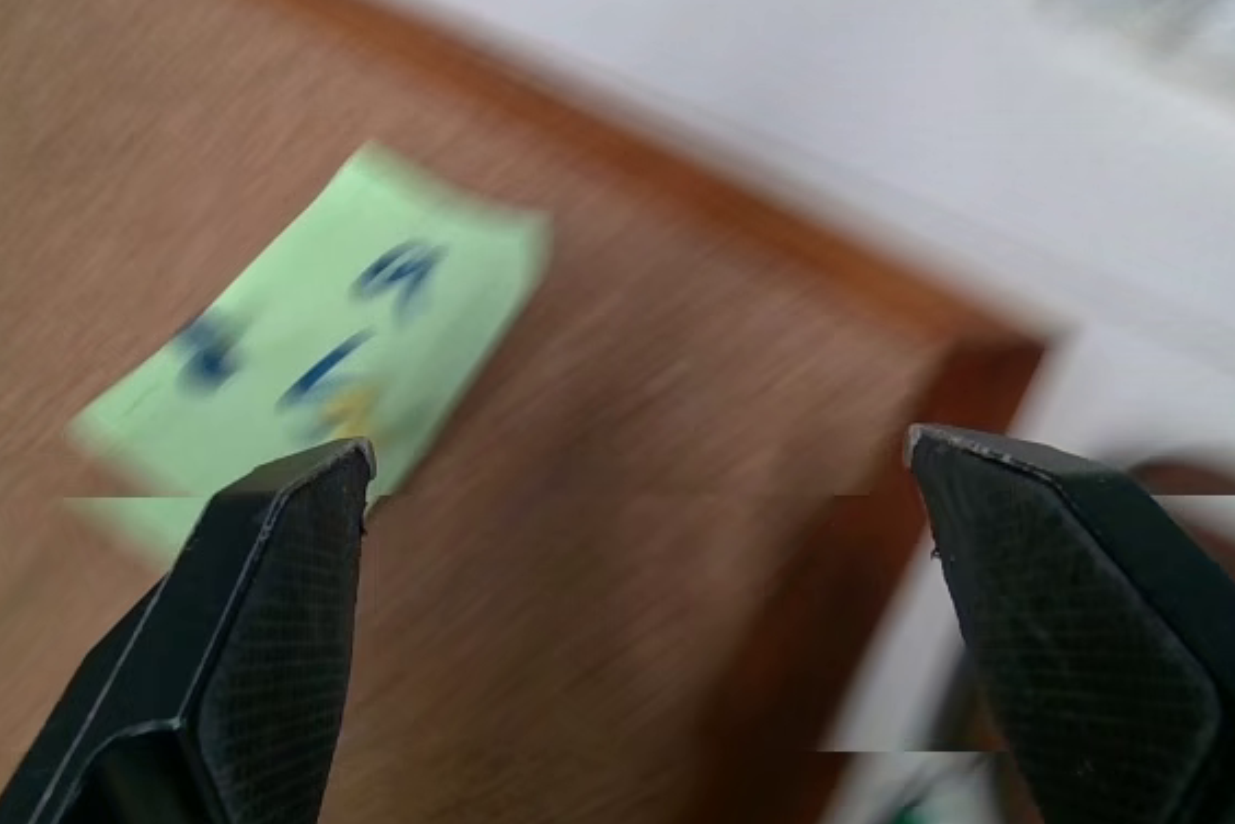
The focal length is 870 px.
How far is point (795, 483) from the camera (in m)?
0.149
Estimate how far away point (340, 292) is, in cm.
16.6
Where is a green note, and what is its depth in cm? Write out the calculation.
Pixel: (362, 323)
Endpoints: (140, 543), (497, 206)
Span in the image = sqrt((497 - 140)**2 + (543 - 206)**2) = 491 px
Physical span ~ 9.4 cm
Distance from the camera = focal length * physical span / span in the image = 870 * 9.4 / 491 = 16.7 cm
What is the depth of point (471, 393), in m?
0.156
